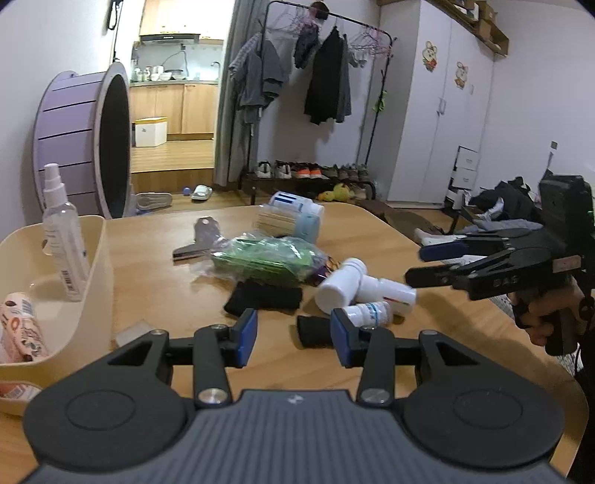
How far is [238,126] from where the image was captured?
175.1 cm

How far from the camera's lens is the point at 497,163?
2.113m

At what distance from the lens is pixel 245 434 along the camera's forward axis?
0.047 m

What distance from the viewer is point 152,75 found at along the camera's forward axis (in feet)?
8.592

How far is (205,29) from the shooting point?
8.447 feet

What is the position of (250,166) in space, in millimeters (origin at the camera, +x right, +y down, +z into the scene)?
(-318, -597, 1909)

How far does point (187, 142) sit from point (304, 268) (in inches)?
127.31

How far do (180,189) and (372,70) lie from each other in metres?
1.871

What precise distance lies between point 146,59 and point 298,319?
13.089ft

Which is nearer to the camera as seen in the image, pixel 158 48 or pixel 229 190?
pixel 229 190

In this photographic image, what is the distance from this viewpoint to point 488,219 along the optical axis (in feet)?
3.526

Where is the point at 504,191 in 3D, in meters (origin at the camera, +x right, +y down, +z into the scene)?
(1.120, -0.308, 1.142)

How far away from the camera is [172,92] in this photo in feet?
9.004

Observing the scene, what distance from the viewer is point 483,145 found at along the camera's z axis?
7.227ft

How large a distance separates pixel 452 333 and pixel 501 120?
9.413 ft

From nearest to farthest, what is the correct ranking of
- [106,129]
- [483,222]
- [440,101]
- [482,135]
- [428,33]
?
[483,222]
[106,129]
[428,33]
[440,101]
[482,135]

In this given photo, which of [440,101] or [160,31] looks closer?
[440,101]

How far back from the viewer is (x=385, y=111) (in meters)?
1.953

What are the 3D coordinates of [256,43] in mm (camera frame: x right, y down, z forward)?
(-245, -1324, 1413)

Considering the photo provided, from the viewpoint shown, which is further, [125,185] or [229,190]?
[229,190]

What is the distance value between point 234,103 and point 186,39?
2192 mm

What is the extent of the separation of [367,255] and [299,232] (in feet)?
0.356

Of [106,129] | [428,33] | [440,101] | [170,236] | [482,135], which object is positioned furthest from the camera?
[482,135]
